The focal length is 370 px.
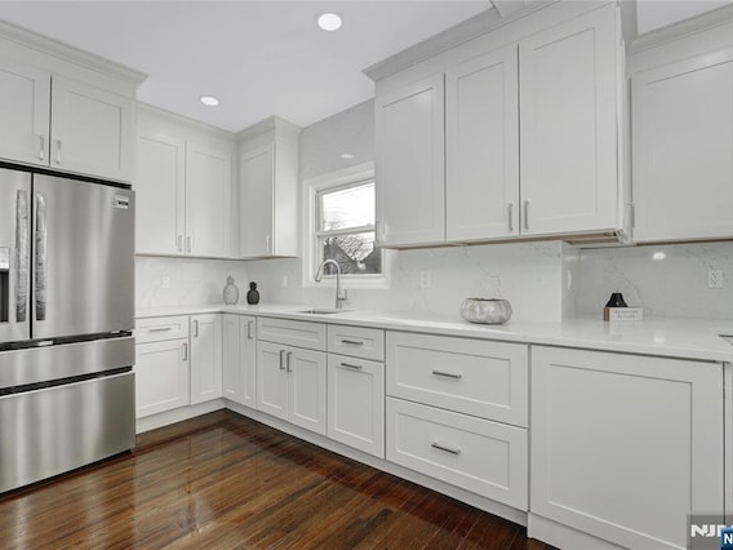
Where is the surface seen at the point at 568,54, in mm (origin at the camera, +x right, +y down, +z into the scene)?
(990, -1080, 1870)

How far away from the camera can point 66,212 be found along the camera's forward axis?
7.18 feet

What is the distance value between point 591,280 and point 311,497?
2.22 metres

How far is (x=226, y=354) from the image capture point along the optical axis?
3202 mm

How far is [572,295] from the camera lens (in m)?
2.45

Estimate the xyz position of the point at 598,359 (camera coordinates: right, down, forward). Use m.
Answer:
(0.92, 0.34, 1.52)

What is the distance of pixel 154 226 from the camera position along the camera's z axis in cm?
313

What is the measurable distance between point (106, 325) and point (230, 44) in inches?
76.5

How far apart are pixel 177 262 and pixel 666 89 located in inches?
152

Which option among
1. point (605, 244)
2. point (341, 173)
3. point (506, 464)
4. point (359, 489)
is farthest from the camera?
point (341, 173)

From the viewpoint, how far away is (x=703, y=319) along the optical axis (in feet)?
7.25

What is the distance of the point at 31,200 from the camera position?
2.06 m

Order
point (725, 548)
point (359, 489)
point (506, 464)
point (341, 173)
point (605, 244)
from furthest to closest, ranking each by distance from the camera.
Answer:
point (341, 173) > point (605, 244) > point (359, 489) > point (506, 464) > point (725, 548)

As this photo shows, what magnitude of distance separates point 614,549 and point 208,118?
3.90 m

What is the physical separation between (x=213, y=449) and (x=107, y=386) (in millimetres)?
802

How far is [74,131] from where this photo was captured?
89.3 inches

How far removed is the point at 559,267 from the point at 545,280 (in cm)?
11

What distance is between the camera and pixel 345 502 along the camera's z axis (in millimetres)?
1926

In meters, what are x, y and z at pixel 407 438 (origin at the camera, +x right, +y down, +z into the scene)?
(0.22, 0.90, 2.07)

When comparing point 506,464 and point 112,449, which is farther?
point 112,449

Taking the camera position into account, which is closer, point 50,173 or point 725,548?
point 725,548

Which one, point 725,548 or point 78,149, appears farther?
point 78,149

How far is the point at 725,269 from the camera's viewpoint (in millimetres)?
2191
